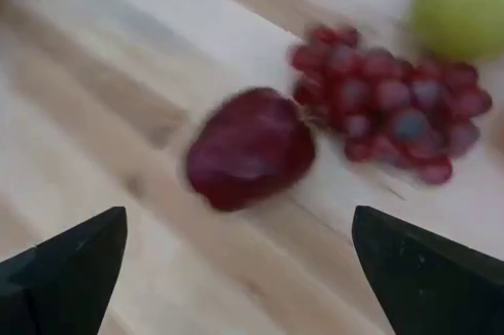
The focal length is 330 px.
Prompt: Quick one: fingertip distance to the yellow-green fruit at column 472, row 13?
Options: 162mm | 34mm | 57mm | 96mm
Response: 162mm

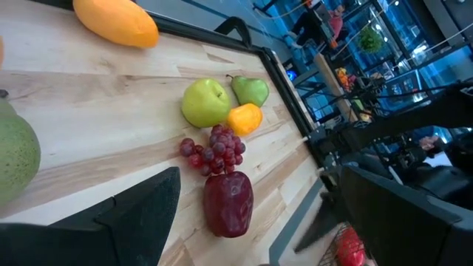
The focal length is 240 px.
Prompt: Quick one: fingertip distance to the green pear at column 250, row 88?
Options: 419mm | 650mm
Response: 419mm

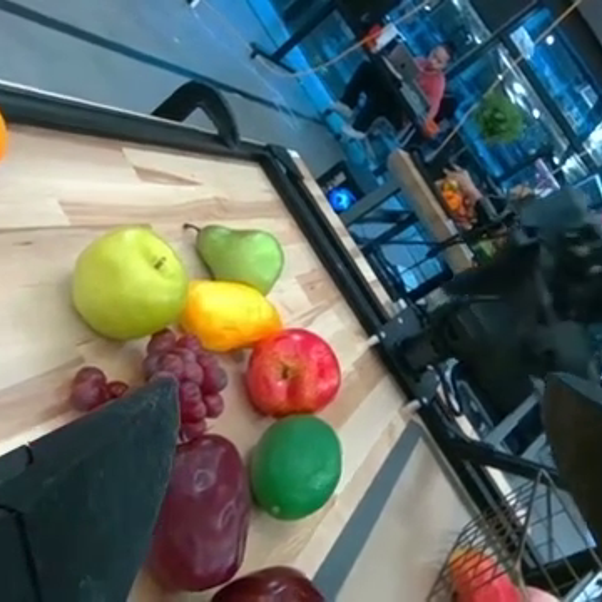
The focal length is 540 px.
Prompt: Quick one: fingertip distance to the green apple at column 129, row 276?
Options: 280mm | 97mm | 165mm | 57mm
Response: 280mm

